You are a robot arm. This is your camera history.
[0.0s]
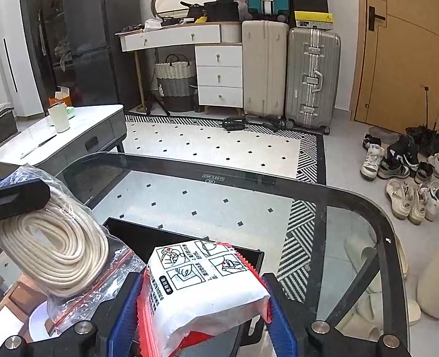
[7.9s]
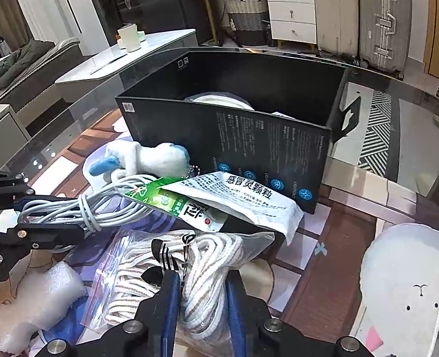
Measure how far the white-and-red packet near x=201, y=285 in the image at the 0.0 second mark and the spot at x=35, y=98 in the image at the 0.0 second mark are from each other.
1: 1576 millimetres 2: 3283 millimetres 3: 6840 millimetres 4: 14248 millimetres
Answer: 2
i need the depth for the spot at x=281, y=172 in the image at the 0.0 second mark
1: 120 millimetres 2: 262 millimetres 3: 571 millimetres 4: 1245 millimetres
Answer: 4
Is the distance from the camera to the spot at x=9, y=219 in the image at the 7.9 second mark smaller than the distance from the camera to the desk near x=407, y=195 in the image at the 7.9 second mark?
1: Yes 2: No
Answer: 2
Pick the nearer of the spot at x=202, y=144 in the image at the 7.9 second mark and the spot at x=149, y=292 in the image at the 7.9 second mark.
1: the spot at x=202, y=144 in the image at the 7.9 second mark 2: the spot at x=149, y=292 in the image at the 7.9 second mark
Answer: 2
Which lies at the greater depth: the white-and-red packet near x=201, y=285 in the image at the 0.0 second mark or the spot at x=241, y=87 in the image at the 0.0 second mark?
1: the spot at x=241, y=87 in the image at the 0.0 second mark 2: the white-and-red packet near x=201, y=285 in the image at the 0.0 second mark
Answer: 1
